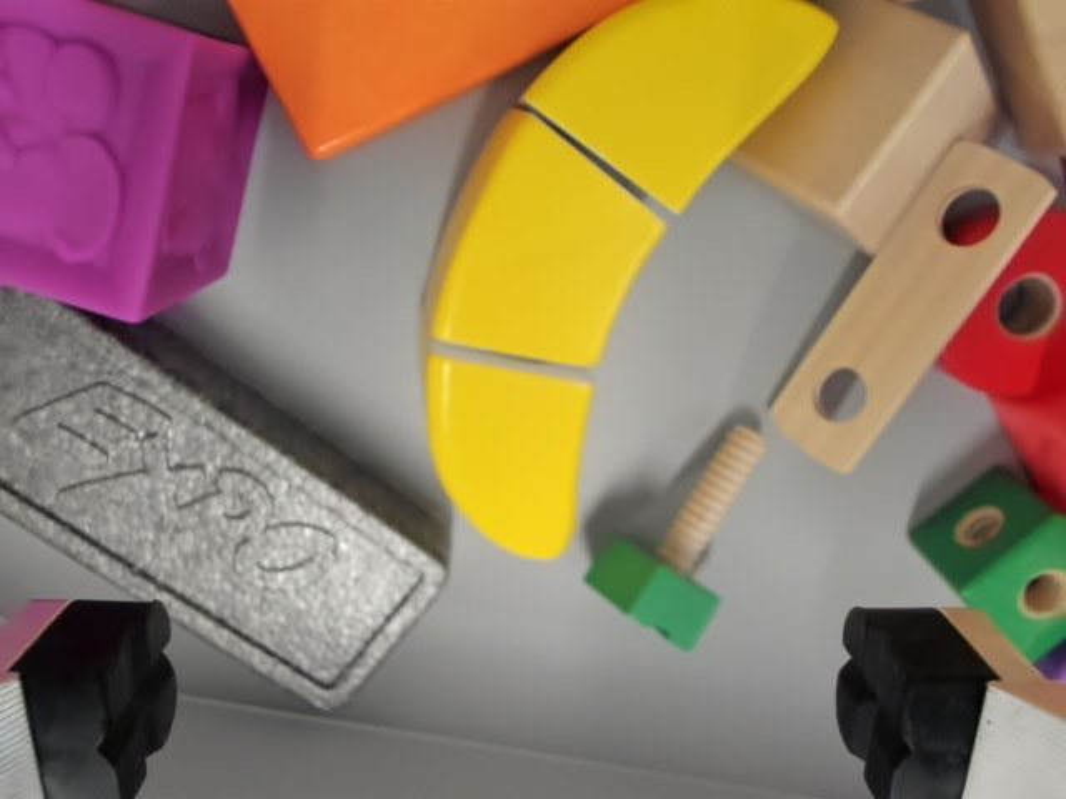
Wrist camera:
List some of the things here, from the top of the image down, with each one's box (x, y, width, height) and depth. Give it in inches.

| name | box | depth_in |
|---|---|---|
| purple rubber block | [0, 0, 266, 321] | 6.1 |
| orange block | [230, 0, 403, 158] | 7.0 |
| natural wooden block | [736, 0, 260, 253] | 7.2 |
| wooden strip with holes | [771, 141, 283, 332] | 8.1 |
| red block with hole | [941, 210, 125, 188] | 8.3 |
| gray felt eraser | [0, 290, 448, 419] | 7.7 |
| green toy bolt | [586, 426, 180, 225] | 8.2 |
| green block with holes | [913, 468, 153, 193] | 8.4 |
| green block with holes | [586, 539, 134, 112] | 8.2 |

